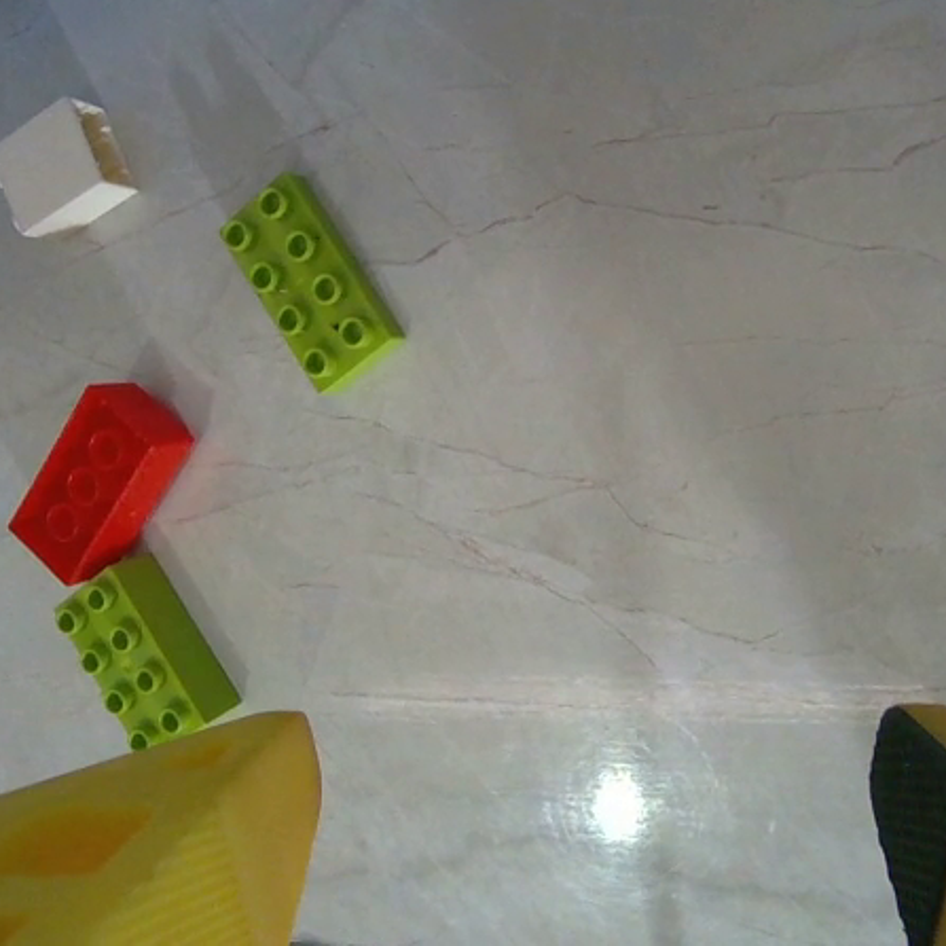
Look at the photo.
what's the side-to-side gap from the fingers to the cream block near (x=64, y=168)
17.2 centimeters to the left
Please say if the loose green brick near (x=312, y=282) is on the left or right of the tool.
left
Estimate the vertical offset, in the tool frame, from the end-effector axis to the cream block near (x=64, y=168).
3.3 centimeters up
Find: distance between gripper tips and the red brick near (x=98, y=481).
24.1 centimeters
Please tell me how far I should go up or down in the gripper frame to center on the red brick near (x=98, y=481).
5.9 centimeters down
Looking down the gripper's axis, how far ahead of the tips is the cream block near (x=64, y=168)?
21.3 centimeters
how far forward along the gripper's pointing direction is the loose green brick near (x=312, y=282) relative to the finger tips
18.3 centimeters
